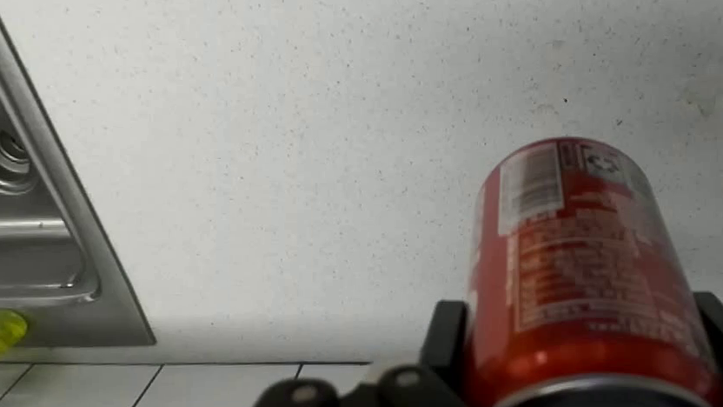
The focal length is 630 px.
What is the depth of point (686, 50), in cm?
56.1
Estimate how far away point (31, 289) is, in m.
0.836
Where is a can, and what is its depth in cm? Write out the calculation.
Position in the image: (576, 251)
Endpoints: (469, 305), (695, 302)
Size in pixels = sqrt((695 - 469)^2 + (305 - 302)^2) = 226 px
Physical size: about 5.1 cm
Distance from the camera = focal length * physical size / size in pixels = 630 * 5.1 / 226 = 14.2 cm
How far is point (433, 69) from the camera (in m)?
0.598
